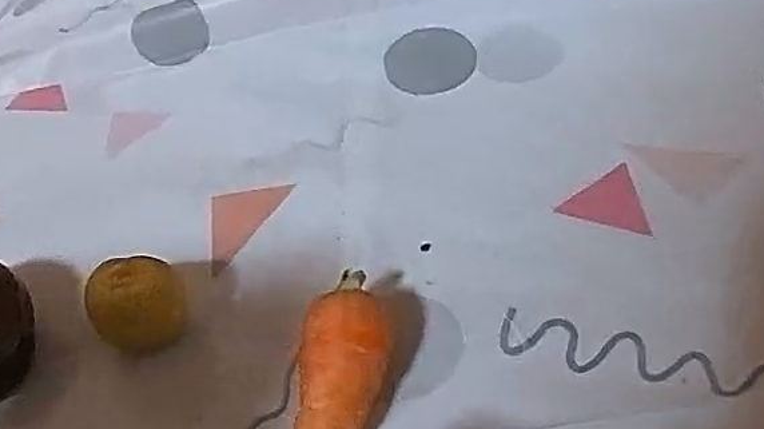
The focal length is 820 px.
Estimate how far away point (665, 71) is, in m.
0.247
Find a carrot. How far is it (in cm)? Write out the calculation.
Location: (346, 340)
Endpoints: (296, 397), (376, 405)
Apparent span = sqrt((376 - 296)^2 + (405 - 397)^2) = 80 px
Real span: about 1.8 cm
Distance from the camera = focal length * real span / apparent span = 820 * 1.8 / 80 = 18.4 cm
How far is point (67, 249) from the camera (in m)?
0.241
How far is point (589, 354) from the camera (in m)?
0.188
